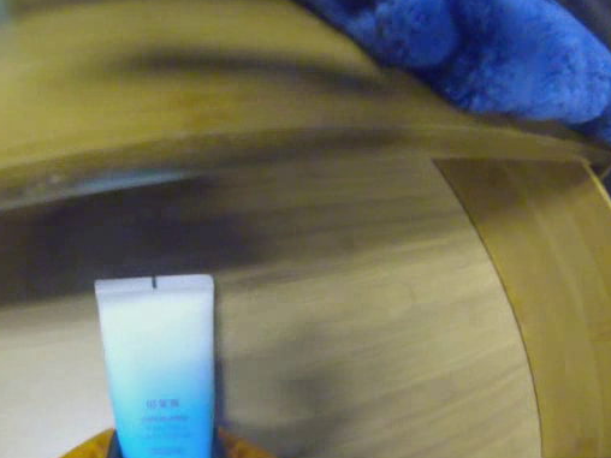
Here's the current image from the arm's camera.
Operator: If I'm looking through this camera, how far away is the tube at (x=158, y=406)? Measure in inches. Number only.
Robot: 4.3
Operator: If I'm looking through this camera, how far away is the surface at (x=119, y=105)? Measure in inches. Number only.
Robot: 2.8
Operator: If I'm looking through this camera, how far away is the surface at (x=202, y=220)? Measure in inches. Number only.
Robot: 7.8
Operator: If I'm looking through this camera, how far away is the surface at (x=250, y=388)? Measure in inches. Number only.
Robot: 6.1
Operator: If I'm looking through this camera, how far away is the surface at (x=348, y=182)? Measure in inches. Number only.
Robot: 9.6
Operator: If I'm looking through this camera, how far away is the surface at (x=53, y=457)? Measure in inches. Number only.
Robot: 4.3
